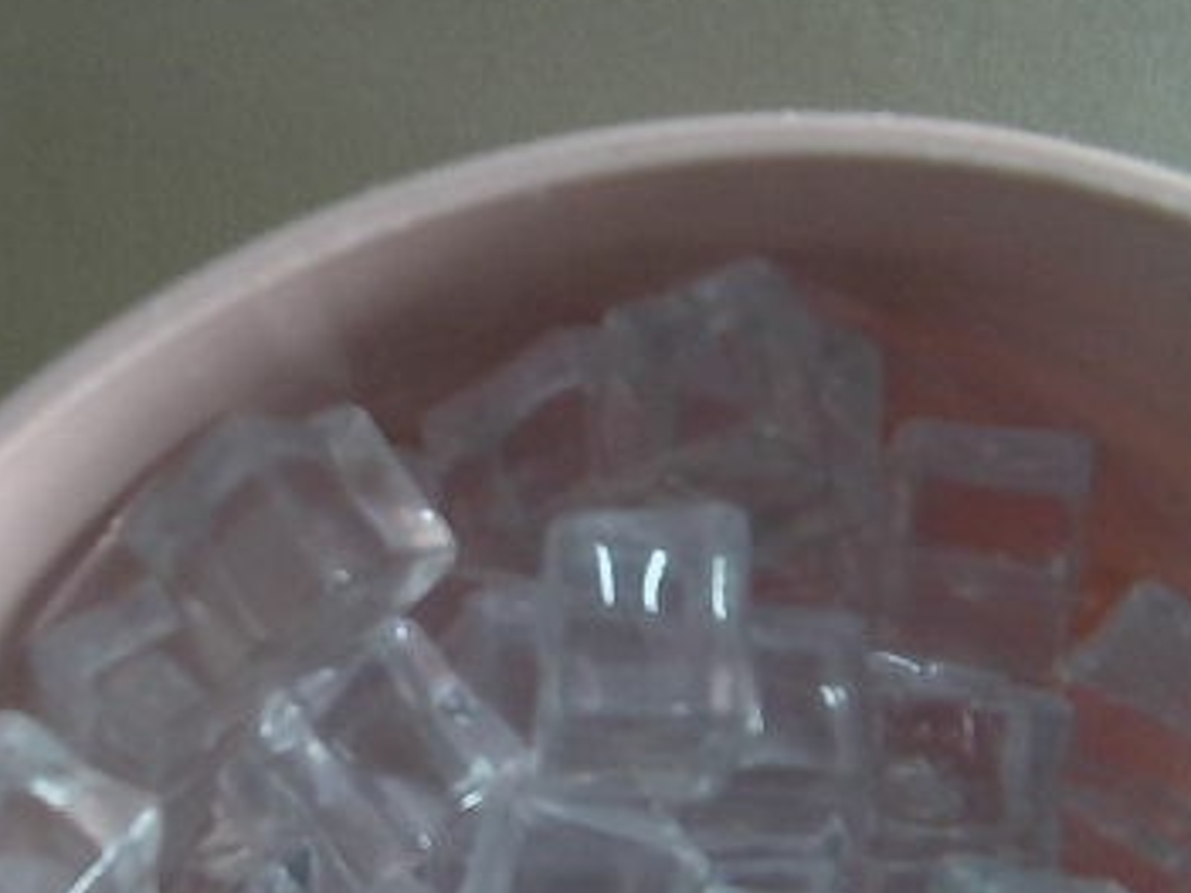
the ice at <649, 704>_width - 2.2 cm.
